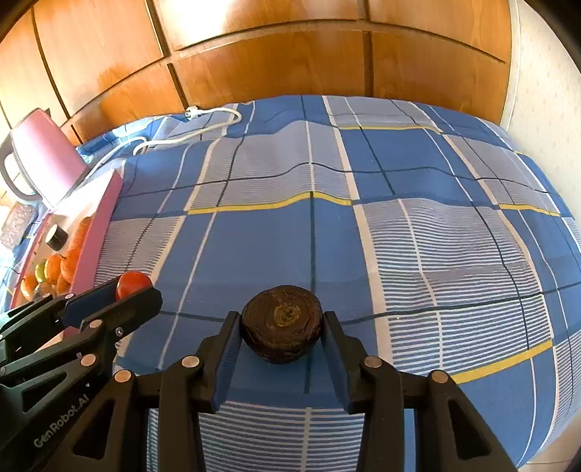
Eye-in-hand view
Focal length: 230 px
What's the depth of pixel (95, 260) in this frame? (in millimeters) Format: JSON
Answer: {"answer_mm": 183}
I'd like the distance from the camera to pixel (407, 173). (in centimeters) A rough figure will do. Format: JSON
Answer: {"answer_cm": 22}
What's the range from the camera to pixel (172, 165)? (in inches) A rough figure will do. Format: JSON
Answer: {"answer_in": 11}
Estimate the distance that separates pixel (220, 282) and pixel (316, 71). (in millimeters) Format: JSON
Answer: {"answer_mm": 424}
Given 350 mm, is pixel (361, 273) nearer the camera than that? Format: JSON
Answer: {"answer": true}
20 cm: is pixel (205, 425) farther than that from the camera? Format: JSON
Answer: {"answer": false}
